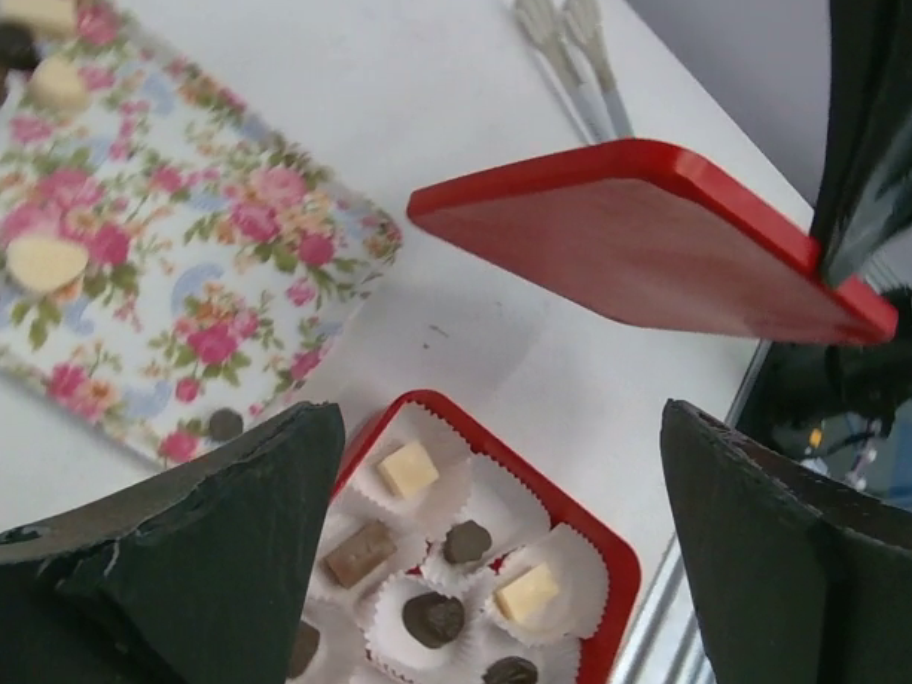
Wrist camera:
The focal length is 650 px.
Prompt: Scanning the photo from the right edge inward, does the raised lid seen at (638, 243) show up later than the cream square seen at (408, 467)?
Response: no

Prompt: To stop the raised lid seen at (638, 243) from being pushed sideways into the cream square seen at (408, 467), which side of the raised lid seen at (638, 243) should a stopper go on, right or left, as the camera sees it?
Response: left

